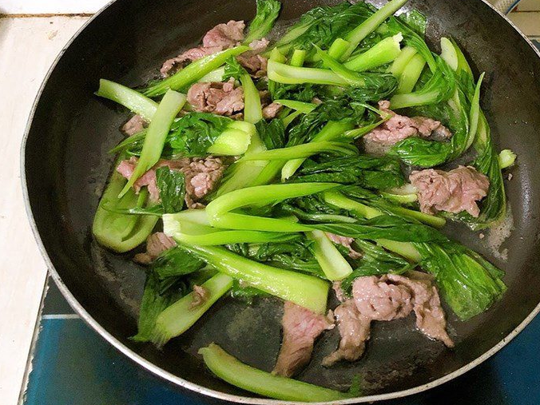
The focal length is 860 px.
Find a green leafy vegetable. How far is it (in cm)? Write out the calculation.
Pixel: (263, 379)
Edge pixels: (199, 352), (346, 397)
Apparent size = sqrt((346 - 199)^2 + (397 - 352)^2) = 154 px
True size ≈ 7.1 cm
Distance from the camera = focal length * true size / apparent size = 860 * 7.1 / 154 = 39.6 cm
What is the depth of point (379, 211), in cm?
44.8
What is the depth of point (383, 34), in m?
0.516
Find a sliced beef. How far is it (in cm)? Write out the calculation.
Pixel: (387, 308)
Edge pixels: (339, 327), (438, 294)
Apparent size = sqrt((438 - 339)^2 + (327 - 294)^2) = 104 px
True size ≈ 5.1 cm
Distance from the camera = focal length * true size / apparent size = 860 * 5.1 / 104 = 42.2 cm
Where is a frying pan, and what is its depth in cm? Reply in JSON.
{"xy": [254, 327], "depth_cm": 42.1}
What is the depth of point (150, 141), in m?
0.457
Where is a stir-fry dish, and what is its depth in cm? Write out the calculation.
Pixel: (307, 185)
Edge pixels: (93, 224), (508, 150)
Apparent size = sqrt((508 - 93)^2 + (224 - 150)^2) = 422 px
True size ≈ 22.3 cm
Distance from the camera = focal length * true size / apparent size = 860 * 22.3 / 422 = 45.4 cm
